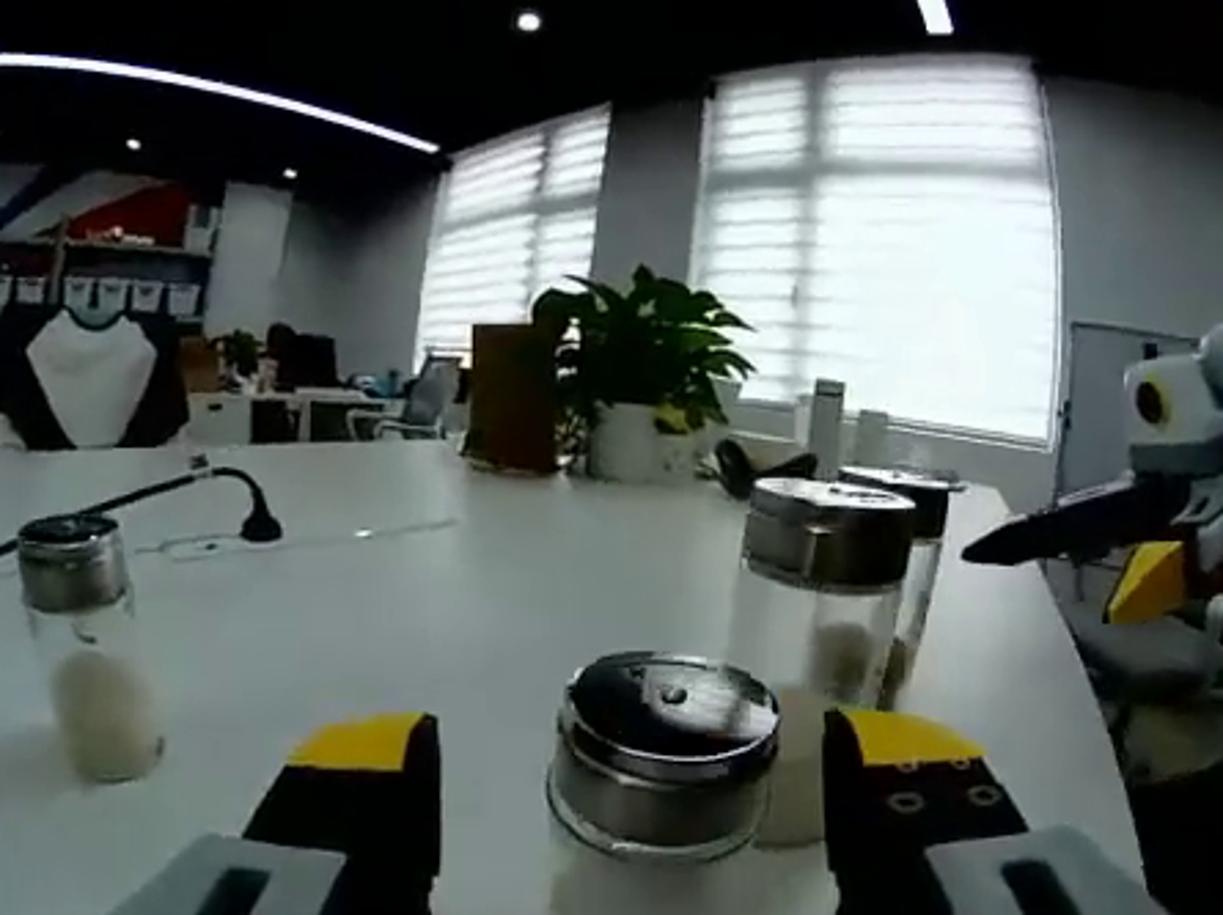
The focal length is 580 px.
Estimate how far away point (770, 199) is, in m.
2.483
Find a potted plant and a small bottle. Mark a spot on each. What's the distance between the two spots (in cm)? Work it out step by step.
Potted plant: pixel (647, 353), depth ≈ 91.7 cm
Small bottle: pixel (823, 545), depth ≈ 15.2 cm
Gap in the image plane ≈ 20.3 cm
Depth gap = 91.7 - 15.2 = 76.5 cm
Straight-line distance = sqrt(gap in the image plane^2 + depth gap^2) = sqrt(20.3^2 + 76.5^2) = 79.1 cm
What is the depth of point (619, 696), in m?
0.104
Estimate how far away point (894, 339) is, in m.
2.201
